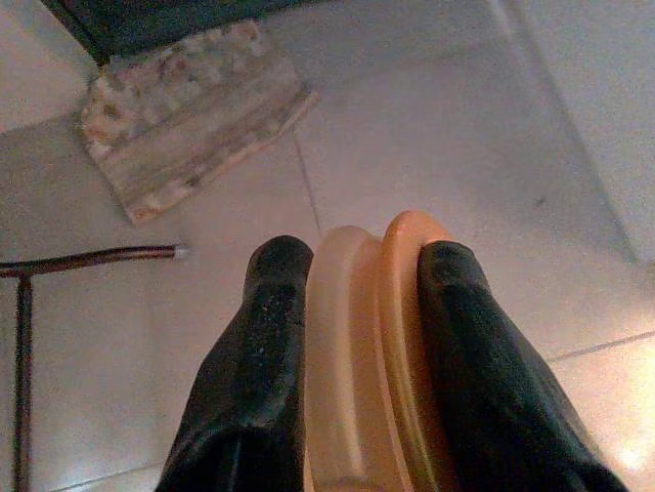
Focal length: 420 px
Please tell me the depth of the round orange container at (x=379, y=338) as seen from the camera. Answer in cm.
7.6 centimetres
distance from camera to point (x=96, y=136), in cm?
77.4 centimetres
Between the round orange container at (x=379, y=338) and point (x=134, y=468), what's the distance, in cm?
74.8 centimetres
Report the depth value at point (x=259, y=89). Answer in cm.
80.4 centimetres
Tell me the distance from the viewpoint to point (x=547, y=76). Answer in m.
0.753 metres
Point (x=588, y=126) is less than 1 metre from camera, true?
Yes
